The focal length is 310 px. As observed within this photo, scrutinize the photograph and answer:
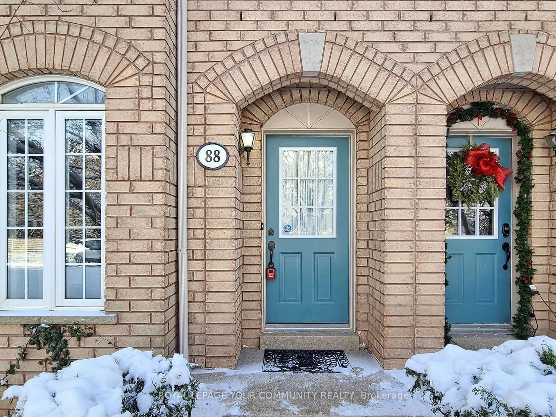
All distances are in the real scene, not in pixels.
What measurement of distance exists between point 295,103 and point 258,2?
98 cm

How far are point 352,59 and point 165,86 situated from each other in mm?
1666

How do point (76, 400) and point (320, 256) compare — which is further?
point (320, 256)

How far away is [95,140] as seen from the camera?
2718 mm

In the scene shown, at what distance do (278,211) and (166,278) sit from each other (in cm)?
141

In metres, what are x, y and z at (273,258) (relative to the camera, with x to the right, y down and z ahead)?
(-0.05, 0.56, 3.48)

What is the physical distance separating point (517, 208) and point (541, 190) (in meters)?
0.30

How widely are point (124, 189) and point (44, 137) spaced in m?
0.89

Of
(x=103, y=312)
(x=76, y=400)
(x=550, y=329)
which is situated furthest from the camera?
(x=550, y=329)

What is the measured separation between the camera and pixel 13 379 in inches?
100

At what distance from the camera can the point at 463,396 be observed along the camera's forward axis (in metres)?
1.52

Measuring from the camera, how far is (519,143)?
335cm

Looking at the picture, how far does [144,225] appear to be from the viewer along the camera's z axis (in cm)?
256

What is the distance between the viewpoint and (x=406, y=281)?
111 inches

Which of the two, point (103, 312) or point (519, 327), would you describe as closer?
point (103, 312)

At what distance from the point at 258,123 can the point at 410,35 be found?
1668 millimetres

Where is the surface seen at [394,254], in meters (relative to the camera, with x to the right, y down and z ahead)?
(1.07, 0.43, 2.83)

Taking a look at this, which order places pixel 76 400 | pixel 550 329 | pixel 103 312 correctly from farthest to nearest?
pixel 550 329 > pixel 103 312 > pixel 76 400

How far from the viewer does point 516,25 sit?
2.79 meters

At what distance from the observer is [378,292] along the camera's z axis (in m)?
2.99

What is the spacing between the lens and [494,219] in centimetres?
343

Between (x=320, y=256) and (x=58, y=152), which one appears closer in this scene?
(x=58, y=152)

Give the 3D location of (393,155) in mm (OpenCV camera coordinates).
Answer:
(1069, -494, 2838)
